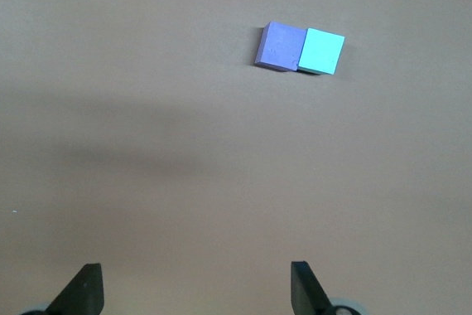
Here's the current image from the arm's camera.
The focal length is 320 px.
<question>What is the vertical displacement of the block at (x=281, y=40) from the gripper axis in the gripper frame? Roughly is fine. Use a full sentence.</question>
<answer>Seen from the wrist camera, the block at (x=281, y=40) sits off the gripper axis vertically, at 0.19 m up.</answer>
<question>How far ahead of the fingertips is the block at (x=281, y=40), measured along the gripper's pointing direction? Roughly is fine. Use a full sentence.</question>
<answer>Looking down the gripper's axis, the fingertips are behind the block at (x=281, y=40) by 0.34 m.</answer>
<question>Horizontal alignment with the block at (x=281, y=40) requires moving which way, left or right? Use a full sentence.</question>
<answer>Relative to the gripper, the block at (x=281, y=40) is on the right.</answer>
